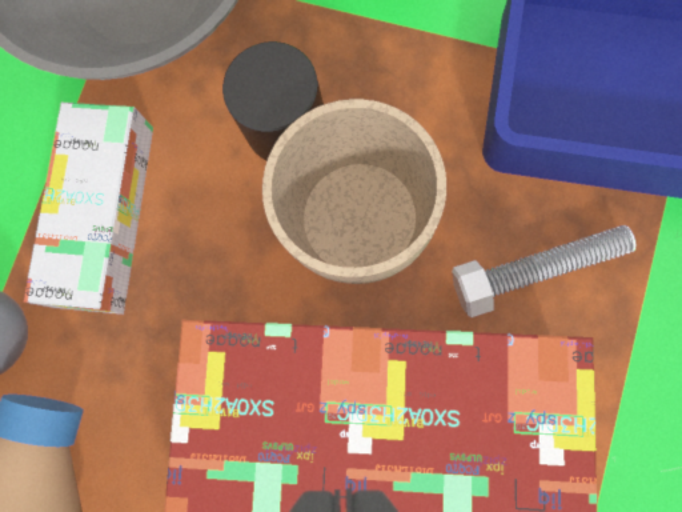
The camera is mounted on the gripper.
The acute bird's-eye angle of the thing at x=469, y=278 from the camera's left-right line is 18 degrees.
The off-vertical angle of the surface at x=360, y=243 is 90 degrees.
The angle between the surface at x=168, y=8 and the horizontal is 0 degrees.
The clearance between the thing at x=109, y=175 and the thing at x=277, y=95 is 43 mm.
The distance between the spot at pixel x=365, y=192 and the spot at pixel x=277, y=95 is 56 mm.
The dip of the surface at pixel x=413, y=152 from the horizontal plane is 86 degrees.
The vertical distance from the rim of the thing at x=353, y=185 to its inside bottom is 46 mm.
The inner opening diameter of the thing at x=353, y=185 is 59 mm.
